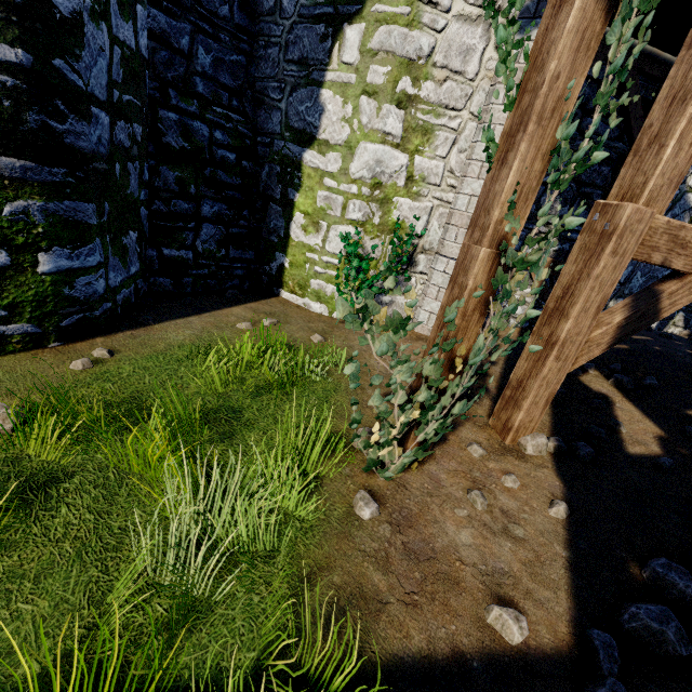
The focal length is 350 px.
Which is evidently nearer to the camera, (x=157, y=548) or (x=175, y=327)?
(x=157, y=548)

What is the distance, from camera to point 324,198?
19.4ft

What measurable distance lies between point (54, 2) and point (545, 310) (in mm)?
5111

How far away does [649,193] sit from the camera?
9.49 feet

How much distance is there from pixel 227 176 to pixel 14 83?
360cm

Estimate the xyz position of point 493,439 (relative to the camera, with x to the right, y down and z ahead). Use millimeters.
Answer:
(1665, 1055, 3904)

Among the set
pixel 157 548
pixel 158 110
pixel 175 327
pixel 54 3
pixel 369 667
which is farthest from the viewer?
pixel 158 110

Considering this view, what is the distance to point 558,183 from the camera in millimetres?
2229

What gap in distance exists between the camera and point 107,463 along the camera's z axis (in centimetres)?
257

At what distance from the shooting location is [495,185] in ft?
8.18

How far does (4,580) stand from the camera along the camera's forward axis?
5.91ft

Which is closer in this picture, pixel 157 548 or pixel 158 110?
pixel 157 548

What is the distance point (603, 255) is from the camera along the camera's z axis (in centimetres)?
302

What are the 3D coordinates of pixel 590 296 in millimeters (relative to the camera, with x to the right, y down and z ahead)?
(2246, -451, 3174)

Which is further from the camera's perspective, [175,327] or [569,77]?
[175,327]

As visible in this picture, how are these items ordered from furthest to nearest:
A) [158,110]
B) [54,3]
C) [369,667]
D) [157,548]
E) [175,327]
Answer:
[158,110] > [175,327] > [54,3] > [157,548] > [369,667]

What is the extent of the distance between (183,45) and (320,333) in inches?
192

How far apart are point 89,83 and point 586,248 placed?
4.94 m

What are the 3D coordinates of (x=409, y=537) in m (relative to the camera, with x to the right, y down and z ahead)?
(0.47, 1.43, 2.58)

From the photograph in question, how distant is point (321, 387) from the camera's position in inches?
166

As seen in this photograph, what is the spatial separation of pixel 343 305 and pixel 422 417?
1173 millimetres

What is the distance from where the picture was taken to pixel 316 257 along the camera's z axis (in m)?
6.29

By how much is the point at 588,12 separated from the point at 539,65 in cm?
30
